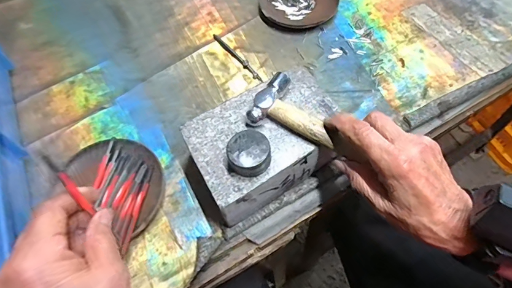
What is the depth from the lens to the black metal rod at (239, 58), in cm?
45.2
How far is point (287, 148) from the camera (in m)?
0.32
